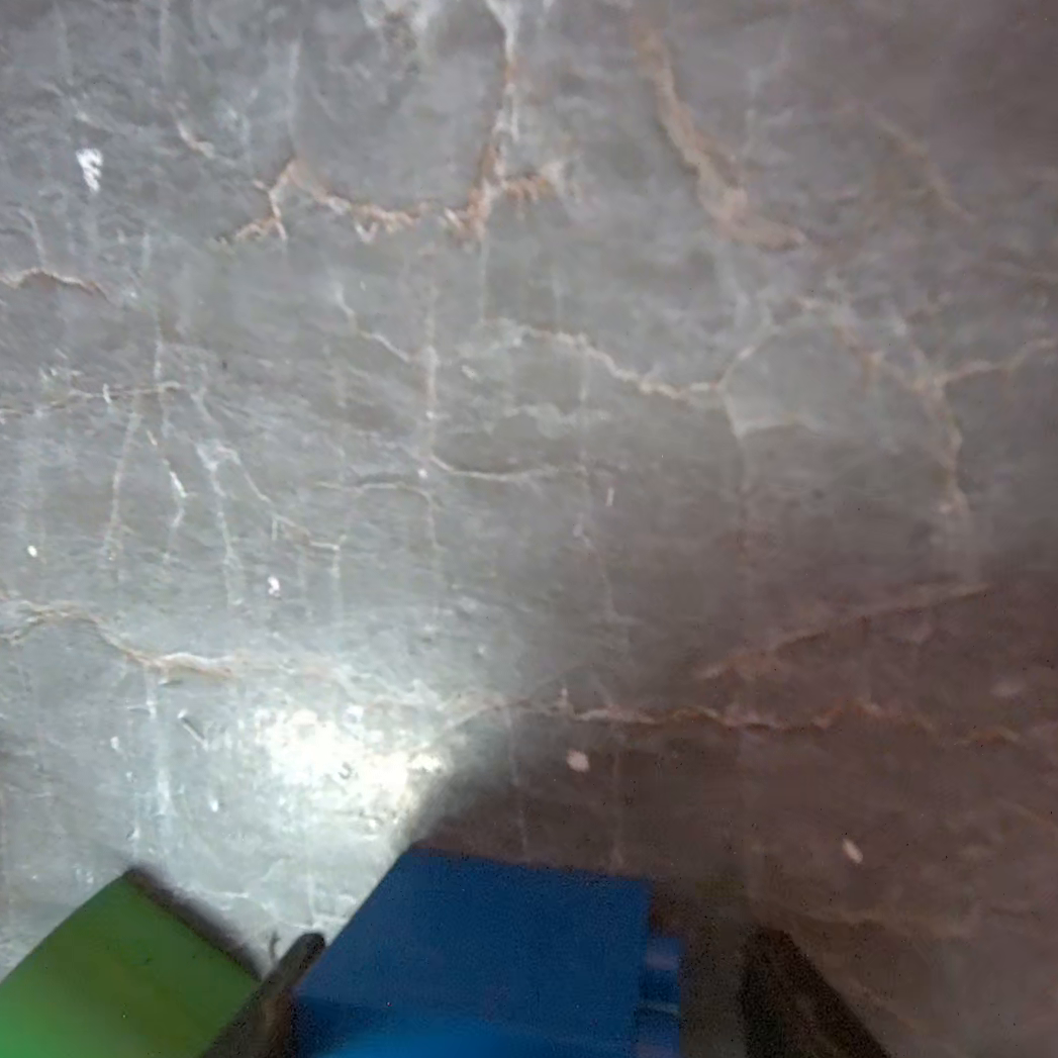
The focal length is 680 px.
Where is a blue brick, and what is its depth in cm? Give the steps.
Pixel: (491, 991)
Edges: (297, 1031), (676, 1031)
Apparent span = 676 - 297 = 379 px
Real span ≈ 4.5 cm
Distance from the camera = focal length × real span / apparent span = 680 × 4.5 / 379 = 8.1 cm
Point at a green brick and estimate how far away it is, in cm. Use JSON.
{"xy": [120, 999], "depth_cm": 10.6}
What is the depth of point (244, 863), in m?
0.114
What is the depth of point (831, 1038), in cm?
7.1
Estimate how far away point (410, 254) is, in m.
0.096
